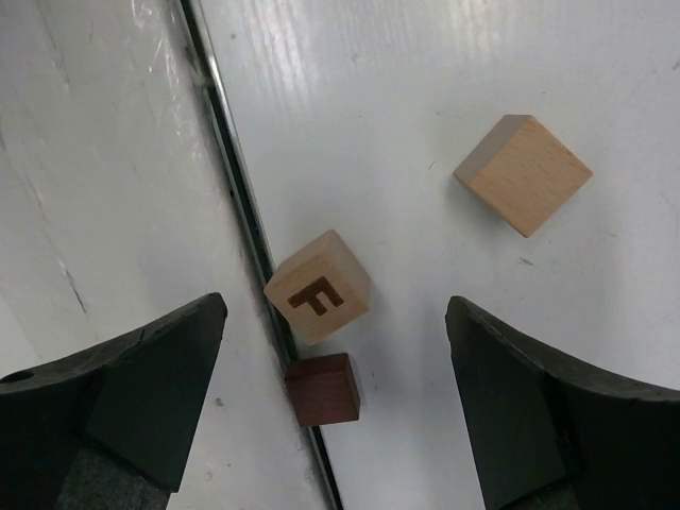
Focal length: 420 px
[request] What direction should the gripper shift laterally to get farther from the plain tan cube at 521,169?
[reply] left
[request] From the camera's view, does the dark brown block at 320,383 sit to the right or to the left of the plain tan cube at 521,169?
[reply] left
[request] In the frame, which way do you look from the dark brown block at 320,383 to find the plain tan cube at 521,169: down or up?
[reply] up
